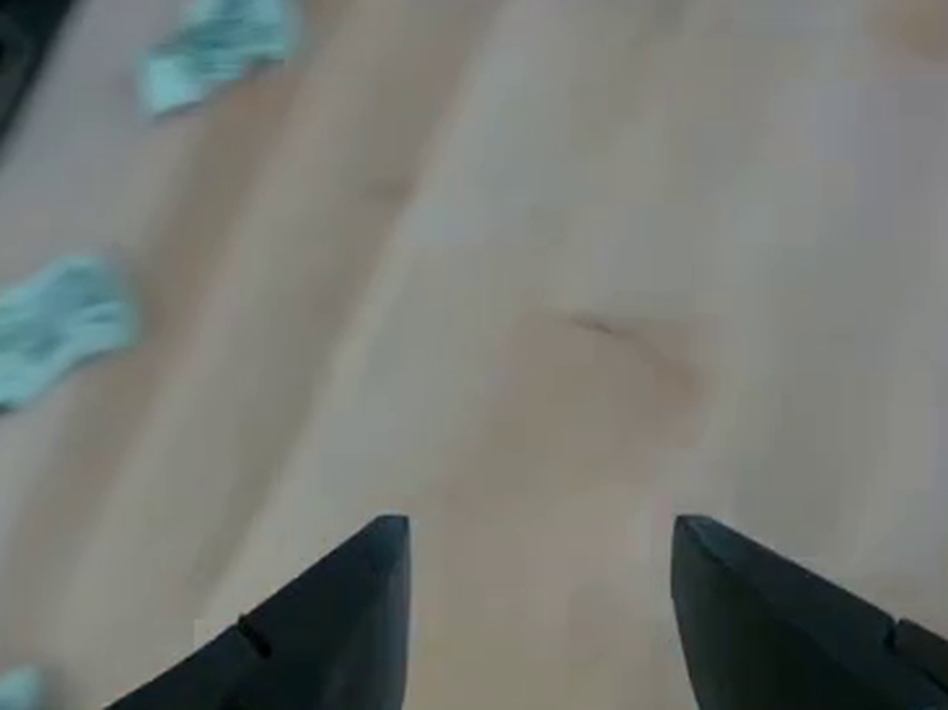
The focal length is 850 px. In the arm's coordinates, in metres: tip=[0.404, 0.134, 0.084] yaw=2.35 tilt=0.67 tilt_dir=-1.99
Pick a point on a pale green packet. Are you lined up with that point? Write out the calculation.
Pale green packet: pixel (55, 320)
Spot straight below the gripper: (636, 595)
Error right in the image ≈ -0.159 m
Error up in the image ≈ 0.078 m
Image right, in the arm's axes = (cos(yaw), sin(yaw)) = (cos(2.35), sin(2.35)) = (-0.703, 0.711)
Image up, in the arm's axes = (-sin(yaw), cos(yaw)) = (-0.711, -0.703)
Move = error right × image right + error up × image up = -0.159 × (-0.703, 0.711) + 0.078 × (-0.711, -0.703) = (0.056, -0.168) m
New position = tip + move = (0.404, 0.134) + (0.056, -0.168) = (0.460, -0.034) m
Length of the move = √(0.056² + (-0.168)²) = 0.177 m
Lined up (within 0.02 m)? 0.177 ≥ 0.02, so no
